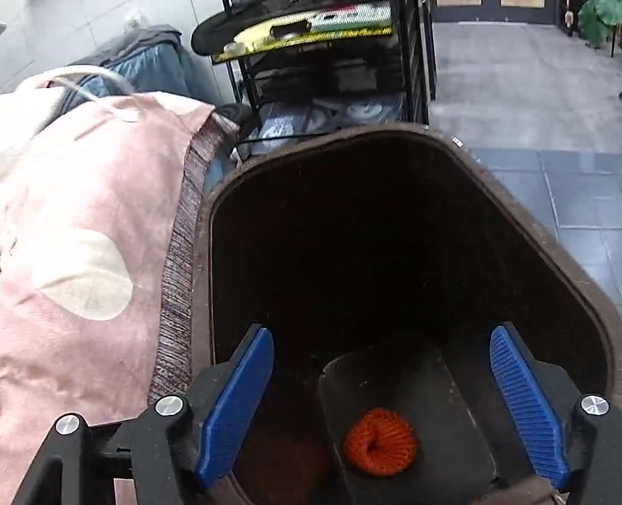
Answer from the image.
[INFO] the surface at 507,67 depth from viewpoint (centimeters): 219.3
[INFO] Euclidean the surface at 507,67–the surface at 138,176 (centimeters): 271.2
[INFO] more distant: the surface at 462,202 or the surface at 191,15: surface at 191,15
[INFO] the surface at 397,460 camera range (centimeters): 38.0
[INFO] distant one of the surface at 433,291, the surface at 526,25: surface at 526,25
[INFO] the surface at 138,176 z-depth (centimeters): 29.0
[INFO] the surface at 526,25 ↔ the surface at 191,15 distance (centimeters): 348.8
